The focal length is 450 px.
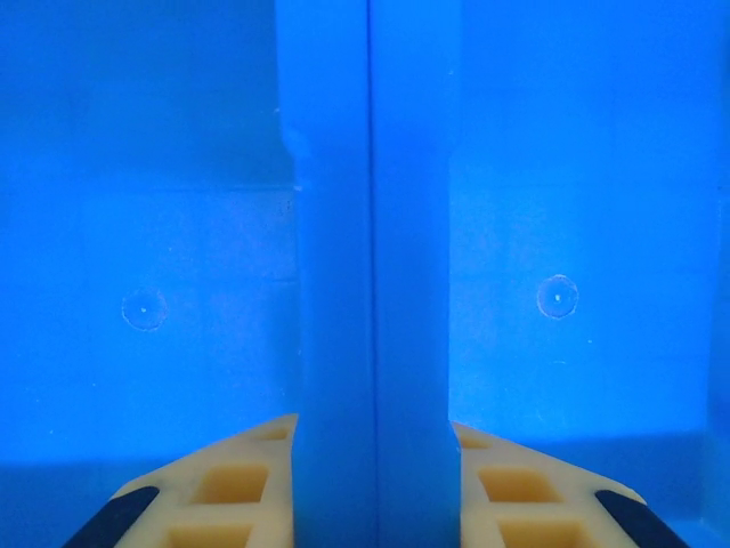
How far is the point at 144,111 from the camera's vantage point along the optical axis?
0.344 feet

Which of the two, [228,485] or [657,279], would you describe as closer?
[228,485]

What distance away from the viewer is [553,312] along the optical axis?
0.115 meters

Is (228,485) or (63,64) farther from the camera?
(63,64)

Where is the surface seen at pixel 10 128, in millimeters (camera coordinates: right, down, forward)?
(-84, -34, 103)

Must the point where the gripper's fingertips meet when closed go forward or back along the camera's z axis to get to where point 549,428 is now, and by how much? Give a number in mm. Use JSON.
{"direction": "forward", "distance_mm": 25}

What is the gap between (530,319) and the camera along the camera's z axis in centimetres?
11.5

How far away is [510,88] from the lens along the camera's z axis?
10.9cm

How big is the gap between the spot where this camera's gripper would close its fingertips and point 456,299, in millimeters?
41

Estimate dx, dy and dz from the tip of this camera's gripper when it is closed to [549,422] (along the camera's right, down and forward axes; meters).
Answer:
(0.046, 0.004, 0.025)

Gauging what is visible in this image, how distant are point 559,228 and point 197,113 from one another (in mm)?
93

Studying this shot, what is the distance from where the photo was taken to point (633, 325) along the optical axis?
11.7cm

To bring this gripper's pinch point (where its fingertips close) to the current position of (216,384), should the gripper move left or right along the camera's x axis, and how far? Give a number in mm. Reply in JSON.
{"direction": "left", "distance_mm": 40}

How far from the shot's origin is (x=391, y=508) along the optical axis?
5.7cm

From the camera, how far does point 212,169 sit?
0.351 ft

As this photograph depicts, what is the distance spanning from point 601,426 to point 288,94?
0.115 metres

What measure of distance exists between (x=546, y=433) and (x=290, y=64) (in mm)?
109

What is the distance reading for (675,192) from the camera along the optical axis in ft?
0.374

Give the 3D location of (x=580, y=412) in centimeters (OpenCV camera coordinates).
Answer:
(5.6, 3.7, 11.8)

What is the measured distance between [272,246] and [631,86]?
9.8 cm

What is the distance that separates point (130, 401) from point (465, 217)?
0.096 meters

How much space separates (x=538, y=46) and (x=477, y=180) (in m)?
0.036

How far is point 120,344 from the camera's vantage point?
110mm

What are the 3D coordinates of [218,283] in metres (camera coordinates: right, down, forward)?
(-0.037, 0.002, 0.110)
